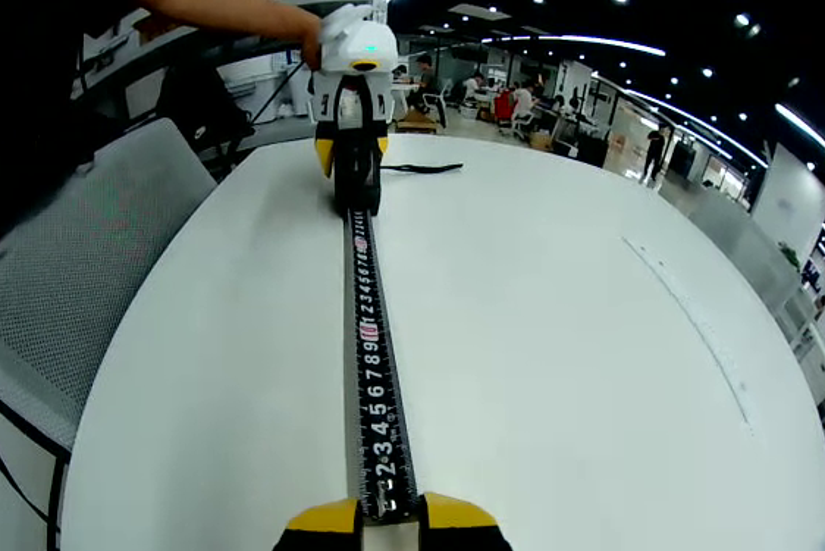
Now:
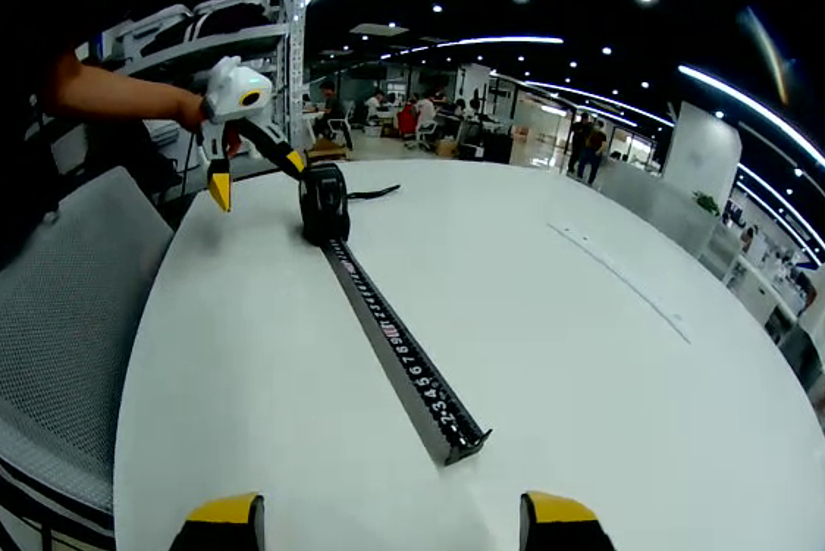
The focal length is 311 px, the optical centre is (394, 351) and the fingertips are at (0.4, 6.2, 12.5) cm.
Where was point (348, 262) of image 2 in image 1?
[363, 239]
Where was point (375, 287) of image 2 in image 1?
[378, 273]
